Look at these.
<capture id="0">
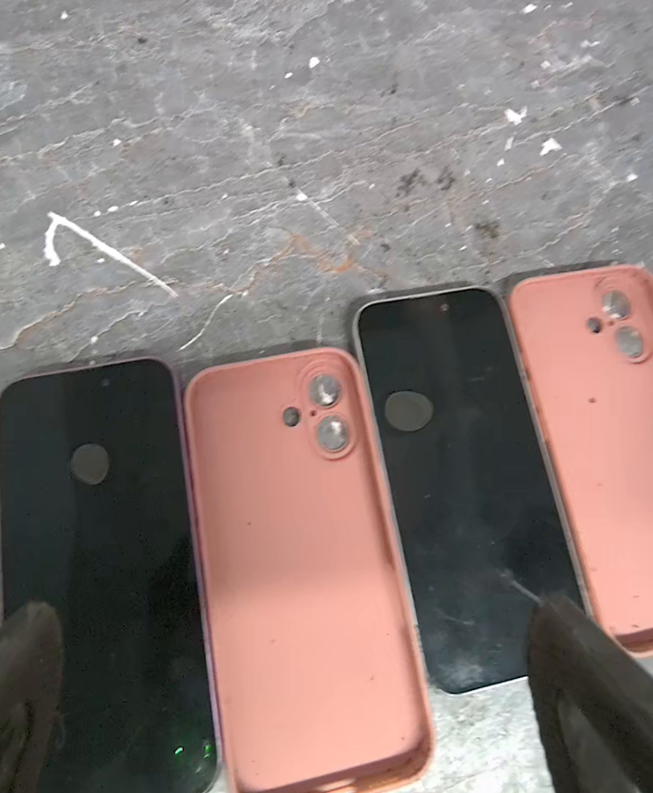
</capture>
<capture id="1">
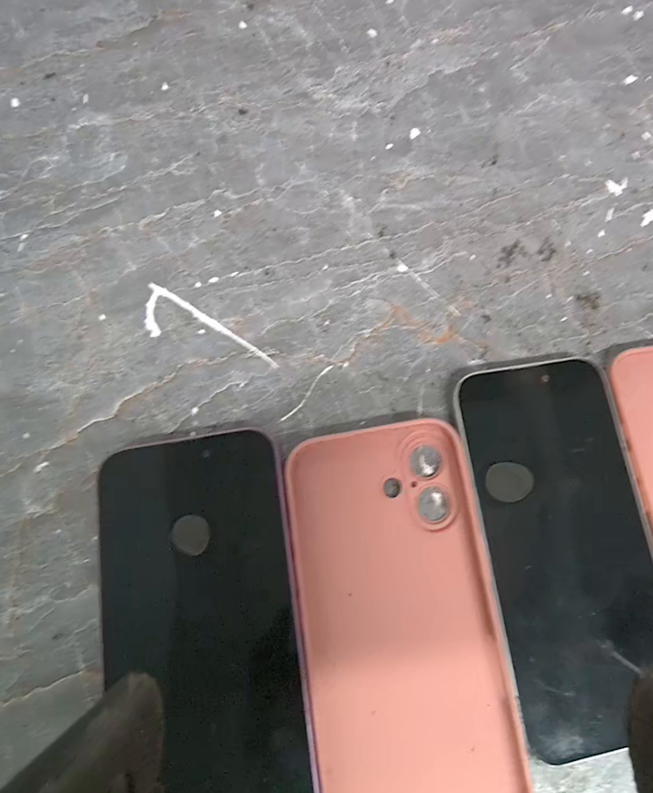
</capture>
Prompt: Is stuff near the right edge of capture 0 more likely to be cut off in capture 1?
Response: Yes

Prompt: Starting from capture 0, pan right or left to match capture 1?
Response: Left

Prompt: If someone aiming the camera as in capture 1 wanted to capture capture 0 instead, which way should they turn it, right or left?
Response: Right

